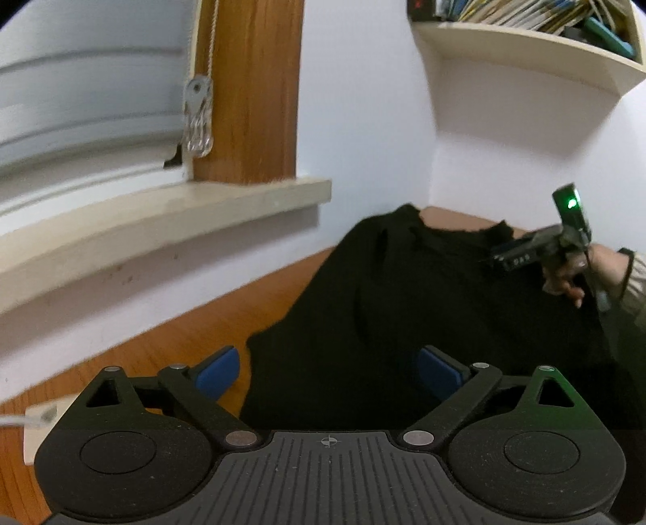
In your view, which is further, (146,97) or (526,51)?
(526,51)

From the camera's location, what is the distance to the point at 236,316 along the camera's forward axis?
282 mm

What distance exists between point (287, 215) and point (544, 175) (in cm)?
67.5

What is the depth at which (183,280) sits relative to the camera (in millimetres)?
270

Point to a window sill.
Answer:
(162, 226)

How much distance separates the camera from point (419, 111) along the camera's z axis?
59.8 centimetres

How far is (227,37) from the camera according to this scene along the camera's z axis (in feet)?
0.748

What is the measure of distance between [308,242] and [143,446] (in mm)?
371

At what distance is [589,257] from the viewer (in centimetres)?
28.5

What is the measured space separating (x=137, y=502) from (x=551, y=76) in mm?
925

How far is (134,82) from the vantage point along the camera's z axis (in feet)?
0.714

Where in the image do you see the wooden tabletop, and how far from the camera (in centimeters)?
(170, 351), 22.7 centimeters

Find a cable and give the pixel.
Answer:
[12, 420]

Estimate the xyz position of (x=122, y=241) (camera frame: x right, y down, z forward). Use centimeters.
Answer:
(-14.1, -2.4, 17.4)

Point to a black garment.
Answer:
[424, 307]

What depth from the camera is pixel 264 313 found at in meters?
0.290

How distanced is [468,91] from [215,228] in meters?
0.743

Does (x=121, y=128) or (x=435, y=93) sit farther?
(x=435, y=93)

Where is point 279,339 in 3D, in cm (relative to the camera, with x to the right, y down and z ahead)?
(-4.0, 5.0, 24.3)

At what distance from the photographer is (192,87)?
25.2 cm

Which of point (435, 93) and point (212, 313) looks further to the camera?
point (435, 93)
